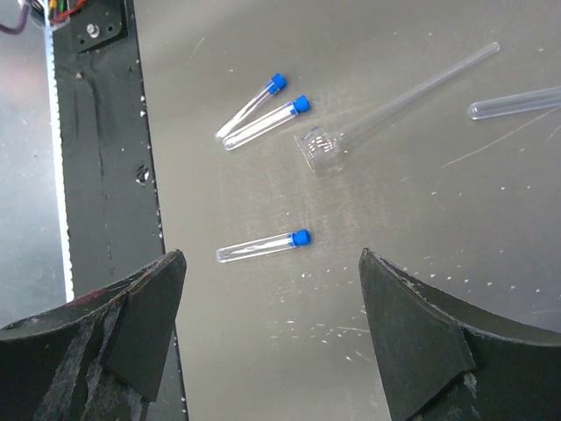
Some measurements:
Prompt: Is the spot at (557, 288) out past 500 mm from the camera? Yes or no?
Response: no

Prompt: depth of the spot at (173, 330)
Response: around 326 mm

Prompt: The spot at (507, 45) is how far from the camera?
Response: around 262 mm

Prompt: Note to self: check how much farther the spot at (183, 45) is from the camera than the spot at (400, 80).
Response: around 72 mm

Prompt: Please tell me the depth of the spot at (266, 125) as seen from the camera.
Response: around 316 mm

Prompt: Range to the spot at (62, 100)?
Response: around 395 mm

